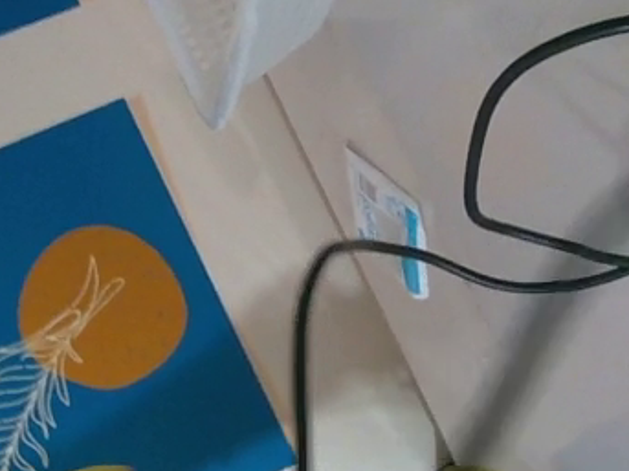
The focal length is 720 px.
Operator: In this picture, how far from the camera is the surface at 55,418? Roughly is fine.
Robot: 68 centimeters
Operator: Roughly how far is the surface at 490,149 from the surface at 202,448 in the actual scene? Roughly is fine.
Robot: 45 centimeters
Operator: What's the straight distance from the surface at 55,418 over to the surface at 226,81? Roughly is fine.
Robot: 41 centimeters
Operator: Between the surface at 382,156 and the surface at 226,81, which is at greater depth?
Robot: The surface at 382,156
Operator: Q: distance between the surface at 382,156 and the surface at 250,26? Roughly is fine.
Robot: 21 centimeters
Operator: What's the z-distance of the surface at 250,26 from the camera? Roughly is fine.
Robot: 35 centimeters
